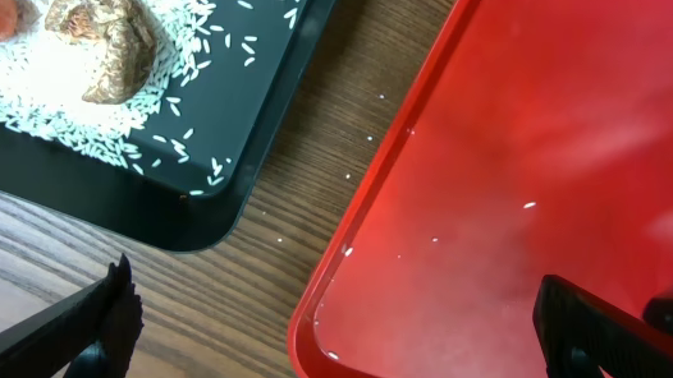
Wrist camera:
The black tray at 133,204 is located 134 millimeters from the end effector's fingertips.
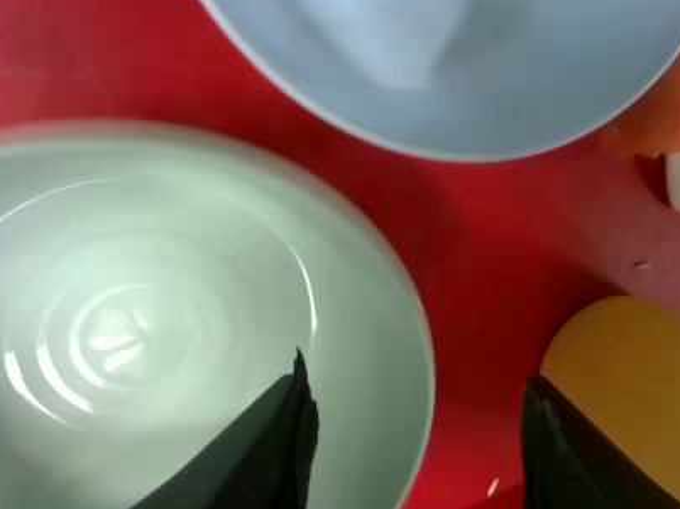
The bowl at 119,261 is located 84 millimeters from the end effector's fingertips.
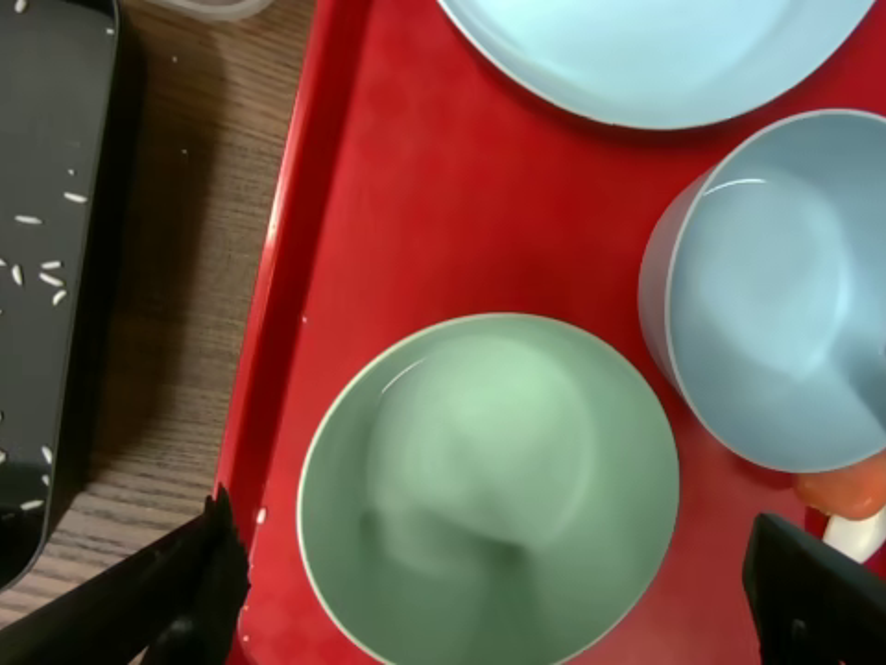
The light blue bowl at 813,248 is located 210 millimeters from the end effector's fingertips.
